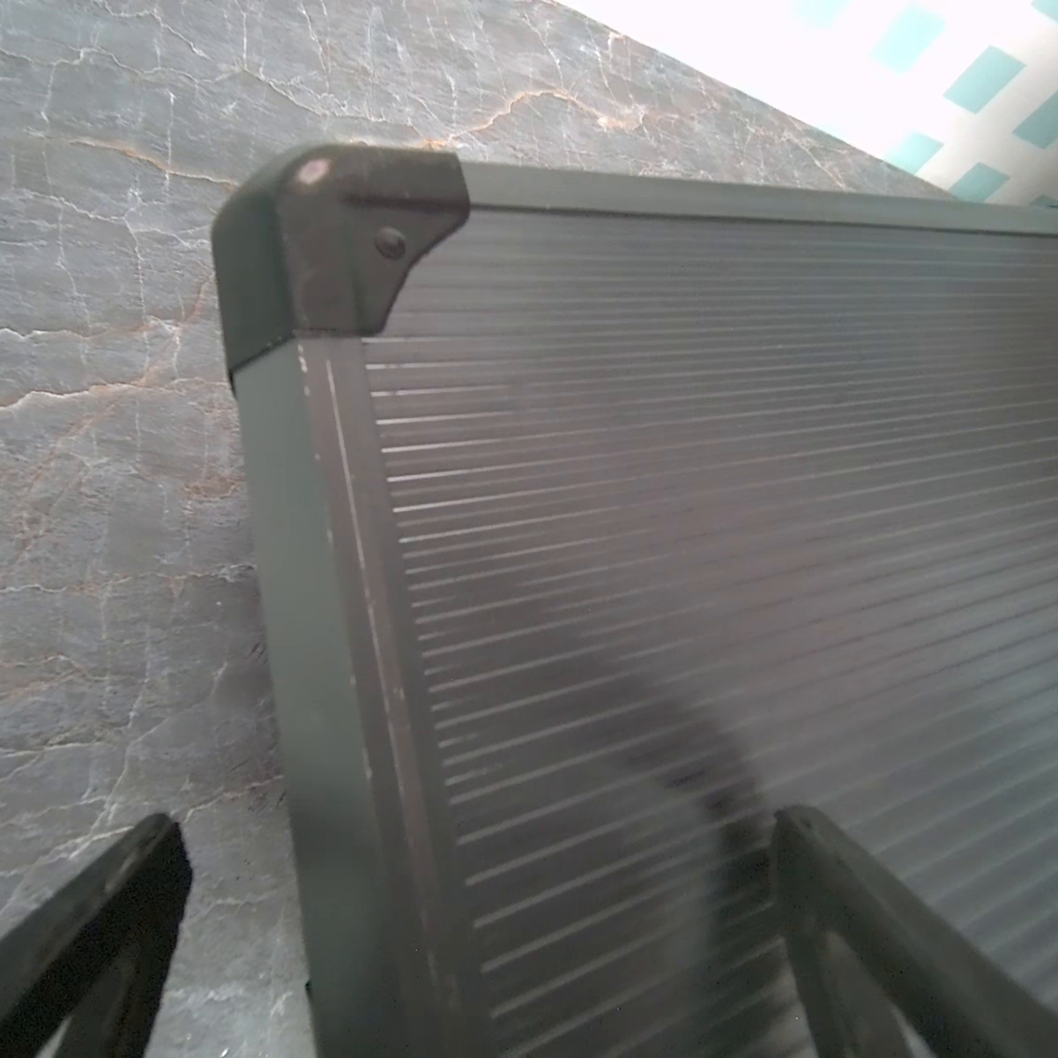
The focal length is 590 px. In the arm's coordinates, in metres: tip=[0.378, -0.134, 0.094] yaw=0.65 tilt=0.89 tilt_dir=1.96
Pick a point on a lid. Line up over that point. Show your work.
Lid: pixel (811, 504)
Spot straight below the gripper: (474, 847)
Gap right in the picture ≈ 0.072 m
Gap up in the picture ≈ 0.060 m
Picture right, in the arm's axes = (cos(yaw), sin(yaw)) = (cos(0.65), sin(0.65)) = (0.796, 0.605)
Picture up, in the arm's axes = (-sin(yaw), cos(yaw)) = (-0.605, 0.796)
Move = gap right * picture right + gap up * picture up = 0.072 * (0.796, 0.605) + 0.060 * (-0.605, 0.796) = (0.021, 0.091) m
Target = tip + move = (0.378, -0.134) + (0.021, 0.091) = (0.399, -0.043) m
Length of the move = sqrt(0.021^2 + 0.091^2) = 0.093 m
Lined up before the move (within 0.02 m)? 0.093 >= 0.02, so no
